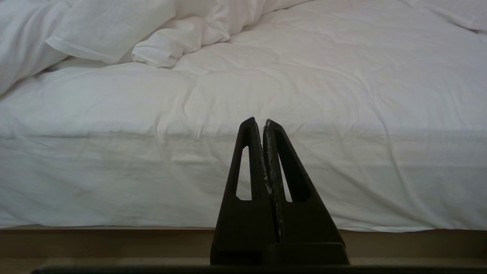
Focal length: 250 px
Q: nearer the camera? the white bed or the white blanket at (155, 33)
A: The white bed is nearer the lens.
